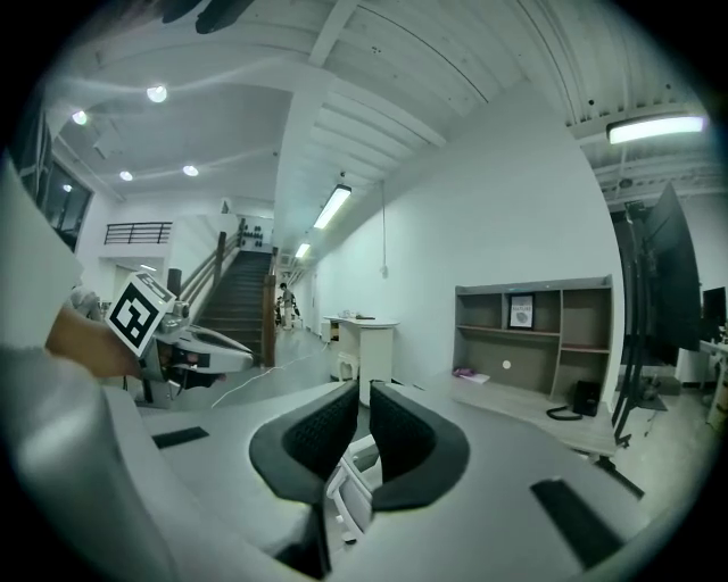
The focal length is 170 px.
Seen from the camera, of the point at (x=324, y=192) and the point at (x=363, y=322) the further one is the point at (x=324, y=192).
The point at (x=372, y=307) is at a depth of 2.29m.
By my estimate, the point at (x=333, y=141) is 1.54m from the camera.
The estimated depth of the point at (x=362, y=206) from the camera is 2.74m.
